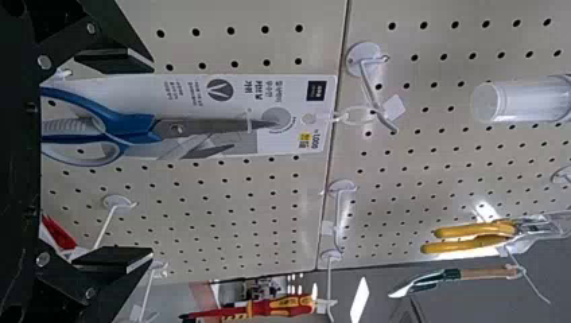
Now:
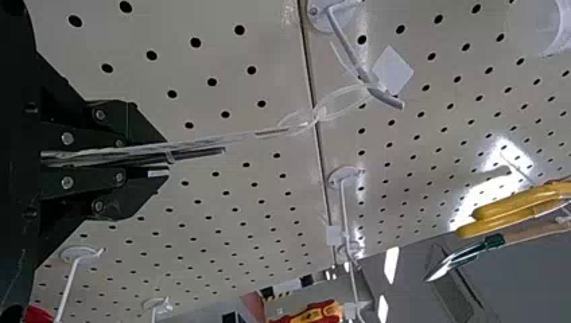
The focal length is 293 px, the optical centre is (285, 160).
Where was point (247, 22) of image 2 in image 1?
[304, 57]
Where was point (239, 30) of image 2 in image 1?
[297, 61]
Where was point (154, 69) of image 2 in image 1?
[232, 73]
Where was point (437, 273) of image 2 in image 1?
[400, 291]
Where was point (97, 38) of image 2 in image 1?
[204, 45]
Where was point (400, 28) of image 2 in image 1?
[406, 85]
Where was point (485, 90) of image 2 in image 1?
[461, 144]
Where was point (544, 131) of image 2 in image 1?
[504, 188]
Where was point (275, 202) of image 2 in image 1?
[283, 196]
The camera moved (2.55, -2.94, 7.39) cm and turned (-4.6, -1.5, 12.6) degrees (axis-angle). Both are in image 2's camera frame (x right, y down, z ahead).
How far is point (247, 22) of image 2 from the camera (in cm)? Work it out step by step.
In image 1: (304, 57)
Lens distortion: small
Corrected for the turn = (304, 57) rotated by (4.6, 1.5, -12.6) degrees = (286, 27)
Shift in x = 286 - 247 = 39 px
Pixels from centre = 286 - 285 = 1 px
Depth = (focal length · move right - pixels from centre · move ahead) / shift = (293 · 2.55 - 1 · 7.39) / 39 = (747.15 - 7.39) / 39 = 739.76 / 39 = 19.0 cm
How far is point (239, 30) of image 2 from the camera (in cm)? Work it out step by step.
In image 1: (297, 61)
Lens distortion: small
Corrected for the turn = (297, 61) rotated by (4.6, 1.5, -12.6) degrees = (280, 33)
Shift in x = 280 - 239 = 41 px
Pixels from centre = 280 - 285 = -5 px
Depth = (focal length · move right - pixels from centre · move ahead) / shift = (293 · 2.55 - (-5) · 7.39) / 41 = (747.15 - (-36.95)) / 41 = 784.1 / 41 = 19.1 cm
